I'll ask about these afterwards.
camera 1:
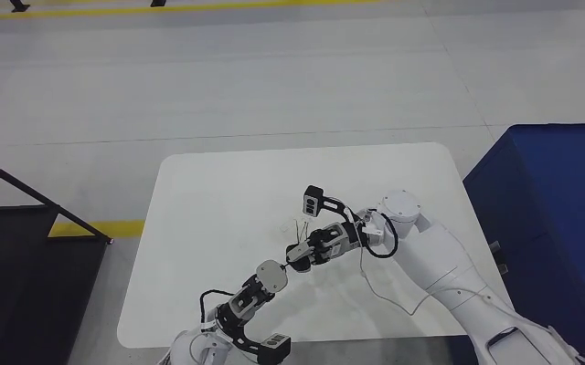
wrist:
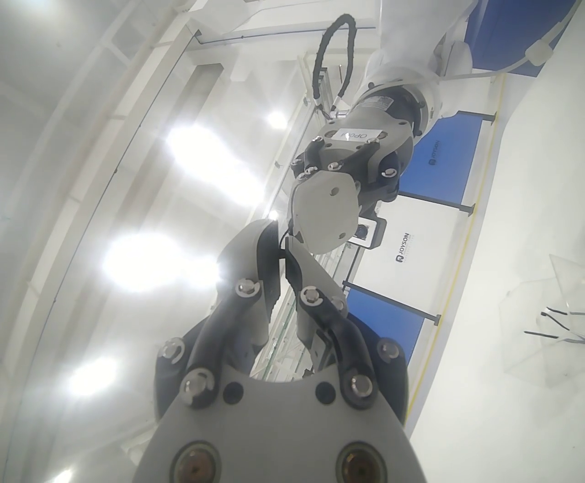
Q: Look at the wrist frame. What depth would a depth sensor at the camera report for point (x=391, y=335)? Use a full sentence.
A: The distance from the camera to point (x=391, y=335) is 2.66 m.
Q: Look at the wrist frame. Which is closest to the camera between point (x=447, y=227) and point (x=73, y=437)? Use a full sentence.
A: Comparing how far point (x=447, y=227) and point (x=73, y=437) are from the camera, the nearer is point (x=447, y=227).
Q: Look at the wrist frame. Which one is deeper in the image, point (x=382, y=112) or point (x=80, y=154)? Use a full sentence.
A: Of point (x=80, y=154) and point (x=382, y=112), the more distant from the viewpoint is point (x=80, y=154).
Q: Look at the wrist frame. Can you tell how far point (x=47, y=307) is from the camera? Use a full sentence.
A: The distance between the lens and point (x=47, y=307) is 4.31 m.
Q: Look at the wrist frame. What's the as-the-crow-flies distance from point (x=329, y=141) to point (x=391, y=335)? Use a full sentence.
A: distance from point (x=329, y=141) to point (x=391, y=335) is roughly 3.07 m
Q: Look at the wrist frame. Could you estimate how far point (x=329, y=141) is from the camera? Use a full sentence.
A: Judging by eye, point (x=329, y=141) is 0.17 m from the camera.
